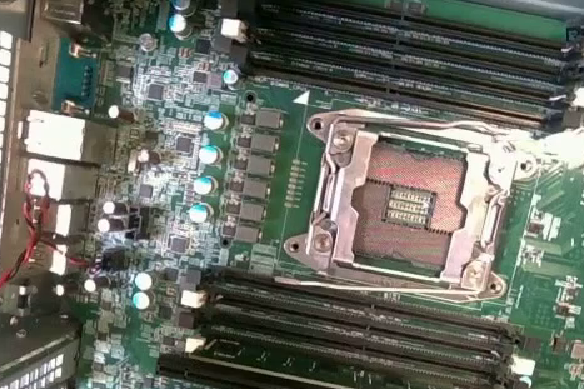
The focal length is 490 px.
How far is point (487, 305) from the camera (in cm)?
22.5
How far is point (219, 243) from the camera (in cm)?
22.9
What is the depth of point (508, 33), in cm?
20.7
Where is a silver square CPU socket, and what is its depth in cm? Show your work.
Position in the image: (403, 202)
Opposite edges: (319, 185), (503, 218)
Size in the image = √((503 - 319)² + (218 - 185)²) = 187 px
True size ≈ 8.2 cm
Distance from the camera = focal length × true size / size in the image = 490 × 8.2 / 187 = 21.5 cm
